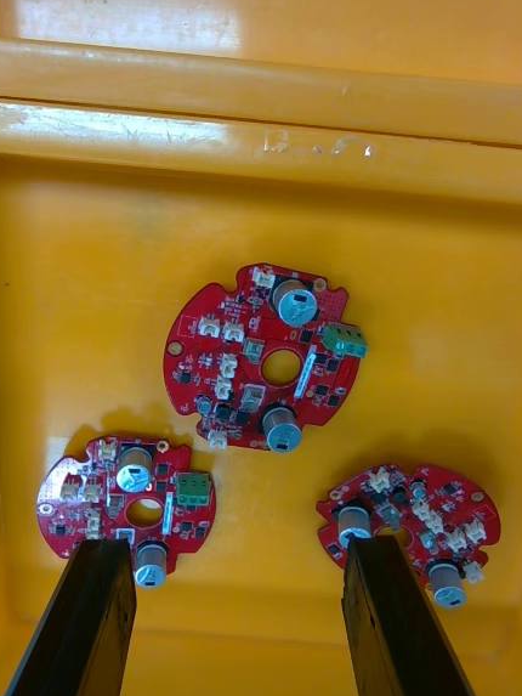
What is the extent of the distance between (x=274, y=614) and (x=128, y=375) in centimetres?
17.4

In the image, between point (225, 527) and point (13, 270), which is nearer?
point (13, 270)

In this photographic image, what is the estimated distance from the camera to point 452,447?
24.9 cm

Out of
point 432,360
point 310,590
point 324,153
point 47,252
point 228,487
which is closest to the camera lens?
point 324,153

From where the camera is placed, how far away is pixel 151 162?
139 mm

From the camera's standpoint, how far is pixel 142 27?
0.585 feet

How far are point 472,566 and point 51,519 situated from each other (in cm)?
22.3

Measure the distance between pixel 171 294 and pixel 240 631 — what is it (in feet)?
0.708

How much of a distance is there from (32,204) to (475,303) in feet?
0.668

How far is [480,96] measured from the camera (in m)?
0.133

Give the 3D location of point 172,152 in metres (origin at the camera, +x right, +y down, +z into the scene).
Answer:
(-0.026, -0.058, 0.138)

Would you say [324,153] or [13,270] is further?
[13,270]

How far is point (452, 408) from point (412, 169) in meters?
0.140

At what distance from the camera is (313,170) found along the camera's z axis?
0.460ft

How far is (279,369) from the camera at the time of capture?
0.227 metres

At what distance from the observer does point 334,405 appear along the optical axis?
0.235 metres

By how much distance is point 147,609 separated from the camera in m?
0.291

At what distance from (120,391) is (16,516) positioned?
10.4 cm

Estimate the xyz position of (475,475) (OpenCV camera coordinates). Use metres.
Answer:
(0.112, 0.067, 0.256)

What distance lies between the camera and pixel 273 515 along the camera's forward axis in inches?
10.39

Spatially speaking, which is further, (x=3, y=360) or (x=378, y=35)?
(x=3, y=360)

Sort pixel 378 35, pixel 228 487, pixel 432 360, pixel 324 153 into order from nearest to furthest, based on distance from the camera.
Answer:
pixel 324 153, pixel 378 35, pixel 432 360, pixel 228 487

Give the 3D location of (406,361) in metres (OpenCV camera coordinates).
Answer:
(0.069, 0.006, 0.231)
